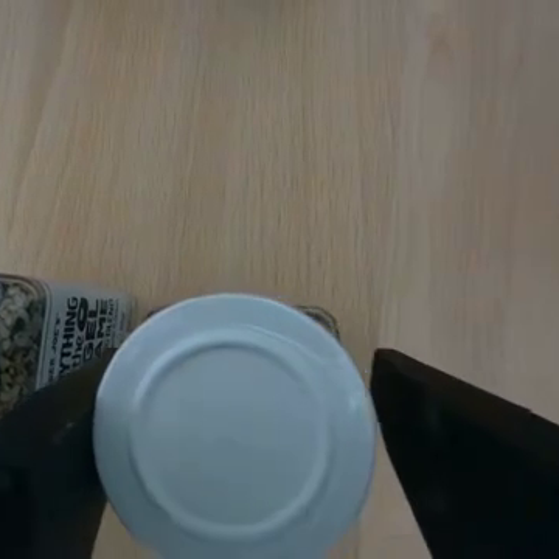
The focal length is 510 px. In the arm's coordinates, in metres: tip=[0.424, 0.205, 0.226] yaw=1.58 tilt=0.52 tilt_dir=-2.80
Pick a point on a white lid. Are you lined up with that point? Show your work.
White lid: pixel (236, 424)
Spot straight below the gripper: (253, 372)
Gap right in the image ≈ 0.001 m
Gap up in the image ≈ -0.007 m
Image right, in the arm's axes = (cos(yaw), sin(yaw)) = (cos(1.58), sin(1.58)) = (-0.009, 1.000)
Image up, in the arm's axes = (-sin(yaw), cos(yaw)) = (-1.000, -0.009)
Move = gap right × image right + gap up × image up = 0.001 × (-0.009, 1.000) + (-0.007) × (-1.000, -0.009) = (0.007, 0.001) m
New position = tip + move = (0.424, 0.205) + (0.007, 0.001) = (0.431, 0.206) m
Distance to move = √(0.007² + 0.001²) = 0.007 m
Lined up (within 0.02 m)? 0.007 < 0.02, so yes
